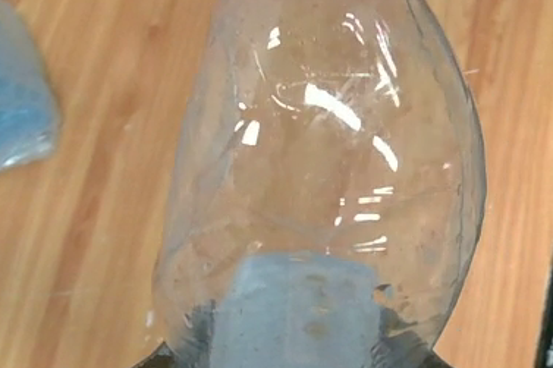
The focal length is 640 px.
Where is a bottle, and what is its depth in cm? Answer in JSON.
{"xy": [324, 201], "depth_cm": 8.2}
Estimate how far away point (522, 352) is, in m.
0.342
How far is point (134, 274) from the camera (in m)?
0.361
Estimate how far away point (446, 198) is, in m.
0.091
